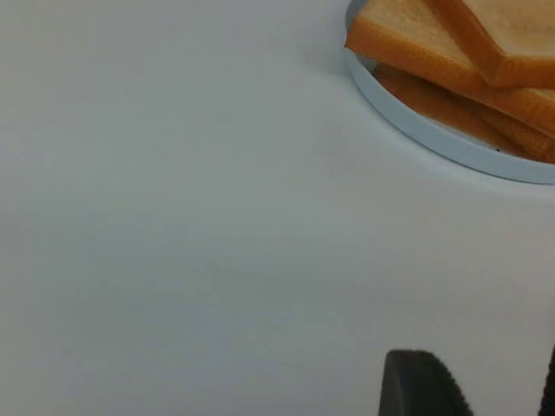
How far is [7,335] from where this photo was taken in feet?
0.767

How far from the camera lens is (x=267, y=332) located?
0.263 m

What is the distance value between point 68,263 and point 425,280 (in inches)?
5.88

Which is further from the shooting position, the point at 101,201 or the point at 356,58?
the point at 356,58

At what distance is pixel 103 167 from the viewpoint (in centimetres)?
30.3

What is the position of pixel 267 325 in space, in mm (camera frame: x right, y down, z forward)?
(-4, 45, 265)

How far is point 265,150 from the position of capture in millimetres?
339

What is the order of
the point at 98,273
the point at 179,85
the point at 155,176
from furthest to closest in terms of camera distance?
1. the point at 179,85
2. the point at 155,176
3. the point at 98,273

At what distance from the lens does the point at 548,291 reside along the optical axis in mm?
319

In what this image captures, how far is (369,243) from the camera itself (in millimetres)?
312

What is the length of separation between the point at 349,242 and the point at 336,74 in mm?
129

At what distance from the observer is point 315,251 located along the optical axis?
300 millimetres

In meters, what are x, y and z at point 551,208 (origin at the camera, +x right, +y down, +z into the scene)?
(0.136, 0.000, 0.364)

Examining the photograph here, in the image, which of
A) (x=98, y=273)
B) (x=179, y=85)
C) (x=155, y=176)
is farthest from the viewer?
(x=179, y=85)

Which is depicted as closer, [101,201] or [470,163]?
[101,201]

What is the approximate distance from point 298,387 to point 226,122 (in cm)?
14.8

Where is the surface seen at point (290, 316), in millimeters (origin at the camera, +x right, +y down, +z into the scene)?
(5, 42, 272)

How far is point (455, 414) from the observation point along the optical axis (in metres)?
0.097

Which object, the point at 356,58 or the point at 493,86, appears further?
the point at 356,58

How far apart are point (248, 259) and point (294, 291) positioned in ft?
0.077

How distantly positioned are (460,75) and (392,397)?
25.9cm

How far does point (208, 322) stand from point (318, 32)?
0.231 metres

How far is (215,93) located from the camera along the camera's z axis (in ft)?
1.188
